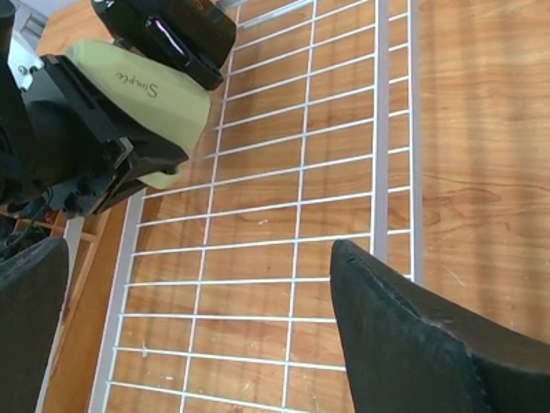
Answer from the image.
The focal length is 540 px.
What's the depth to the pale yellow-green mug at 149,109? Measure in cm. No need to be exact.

Depth: 39 centimetres.

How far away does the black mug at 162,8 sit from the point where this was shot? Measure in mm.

The camera is 412 millimetres from the black mug at 162,8.

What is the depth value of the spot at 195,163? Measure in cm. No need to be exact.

The depth is 52 centimetres.

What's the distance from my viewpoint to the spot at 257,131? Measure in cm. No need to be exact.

Roughly 48 centimetres.

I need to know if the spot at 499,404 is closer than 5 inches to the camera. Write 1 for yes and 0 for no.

1

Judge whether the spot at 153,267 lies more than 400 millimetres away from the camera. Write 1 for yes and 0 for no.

1

